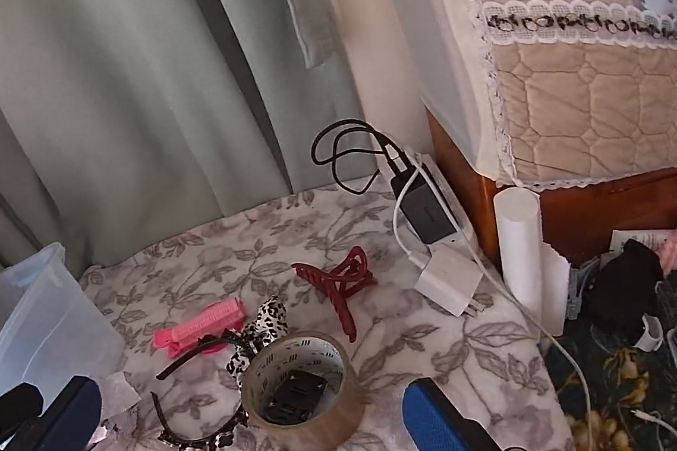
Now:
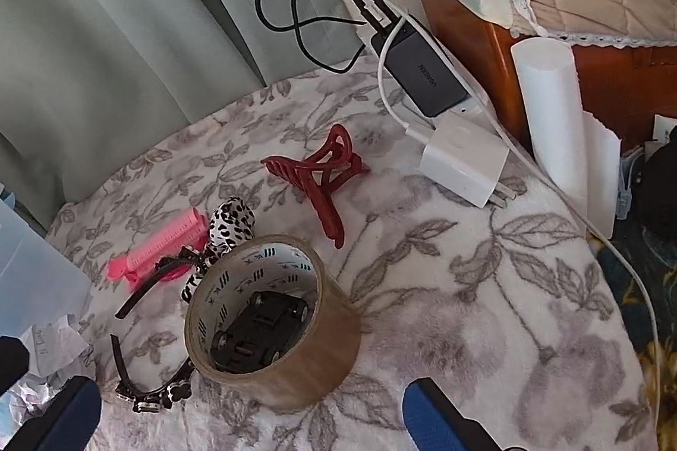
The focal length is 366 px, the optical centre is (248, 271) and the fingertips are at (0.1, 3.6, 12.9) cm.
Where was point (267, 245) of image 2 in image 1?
[305, 338]
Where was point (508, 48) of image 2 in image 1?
[492, 195]
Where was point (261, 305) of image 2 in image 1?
[295, 379]
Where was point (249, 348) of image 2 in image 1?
[290, 409]
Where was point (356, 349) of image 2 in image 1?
[361, 414]
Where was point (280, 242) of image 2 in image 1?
[314, 336]
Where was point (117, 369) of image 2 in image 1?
[160, 420]
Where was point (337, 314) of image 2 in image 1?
[352, 389]
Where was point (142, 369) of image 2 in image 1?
[183, 423]
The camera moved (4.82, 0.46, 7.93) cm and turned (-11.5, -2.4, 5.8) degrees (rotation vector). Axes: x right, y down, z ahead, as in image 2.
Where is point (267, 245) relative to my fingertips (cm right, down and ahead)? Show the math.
In image 1: (305, 338)
Lens distortion: small
Corrected for the turn = (305, 338) rotated by (11.5, 2.4, -5.8) degrees = (323, 257)
Parallax in x = 323 - 267 = 56 px
Pixels from centre = 323 - 248 = 75 px
Depth = (focal length × move right - pixels from centre × move ahead) / parallax = (366 × 4.82 - 75 × 7.93) / 56 = (1764.12 - 594.75) / 56 = 1169.37 / 56 = 20.9 cm
Right of the camera = (x - centre x) × depth / focal length = (267 - 248) × 20.9 / 366 = 1.1 cm
Down from the camera = (y - centre y) × depth / focal length = (245 - 271) × 20.9 / 366 = -1.5 cm
Offset = (right, down, depth) - fingertips = (1.1, -1.5, 20.9) - (0.1, 3.6, 12.9) = (1.0, -5.1, 8.0) cm
Between the fingers? no
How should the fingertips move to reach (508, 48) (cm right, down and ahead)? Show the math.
In image 1: (492, 195)
Lens distortion: too large to triangulate
Estimated depth ≈ 16.1 cm
Right of the camera ≈ 17.2 cm
Down from the camera ≈ -14.7 cm
Offset = (right, down, depth) - fingertips = (17.2, -14.7, 16.1) - (0.1, 3.6, 12.9) = (17.1, -18.3, 3.2) cm
Between the fingers? no
